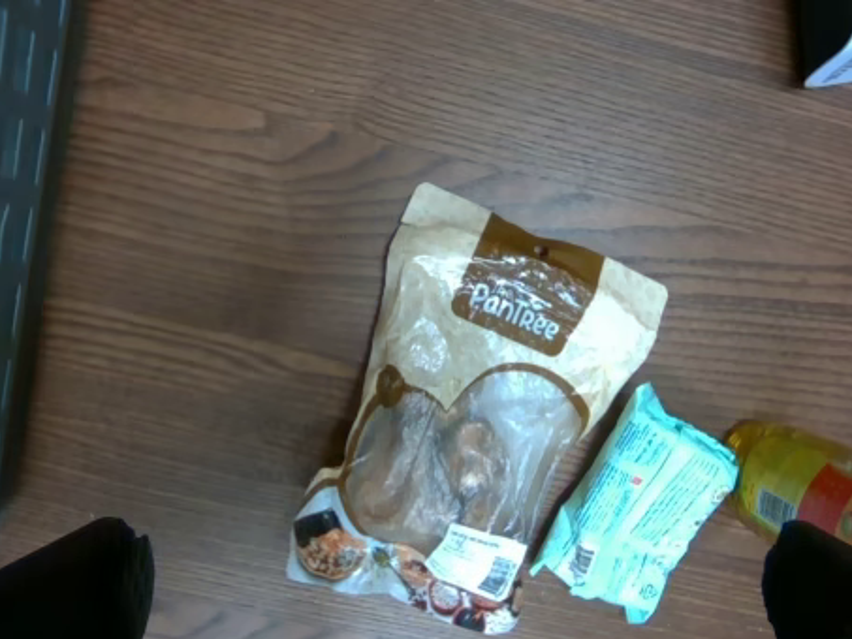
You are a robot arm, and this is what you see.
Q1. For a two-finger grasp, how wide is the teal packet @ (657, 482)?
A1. 7.1 cm

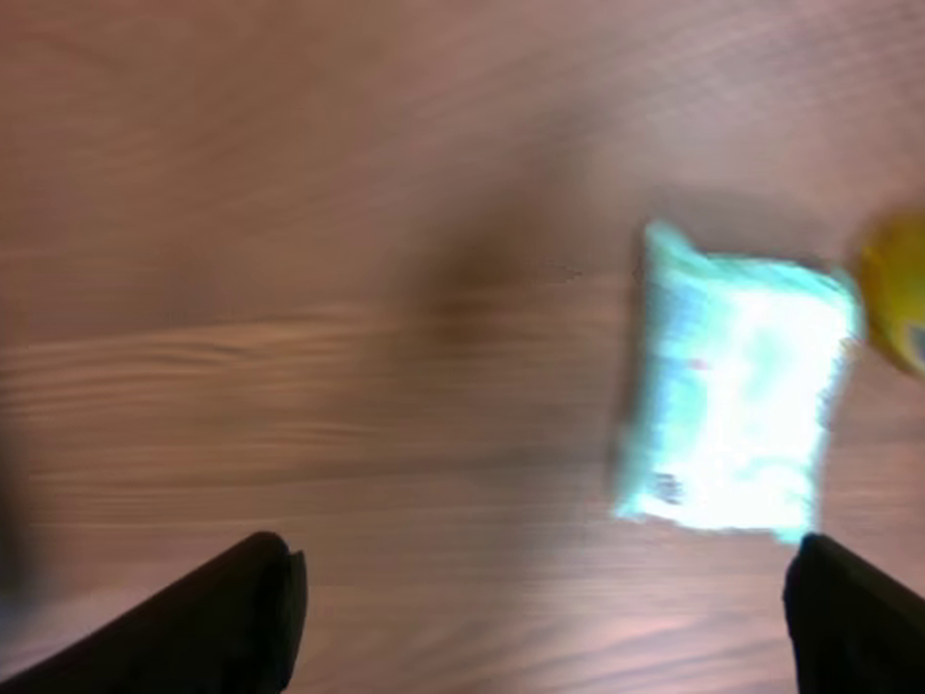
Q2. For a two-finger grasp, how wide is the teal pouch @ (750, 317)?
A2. 7.1 cm

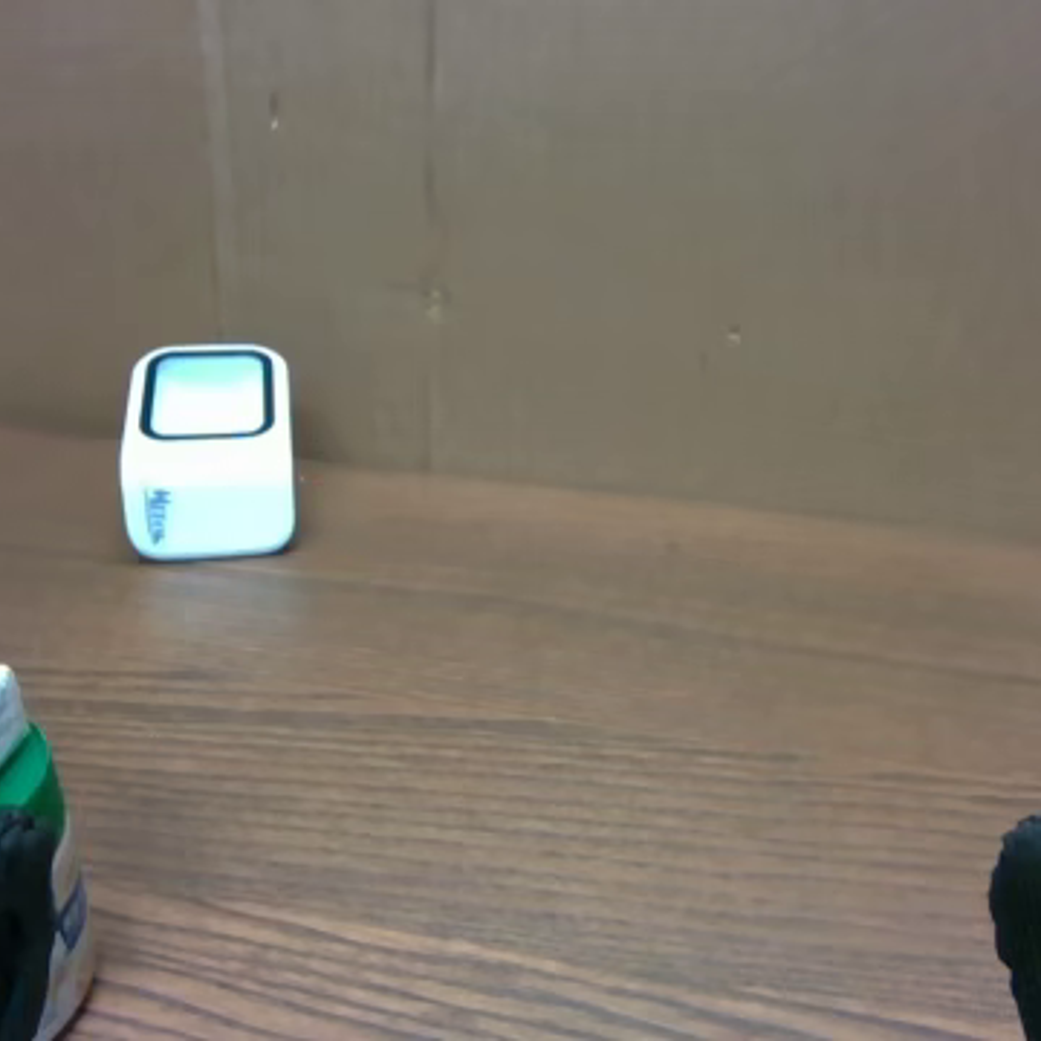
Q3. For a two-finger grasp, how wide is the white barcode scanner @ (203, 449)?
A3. 8.7 cm

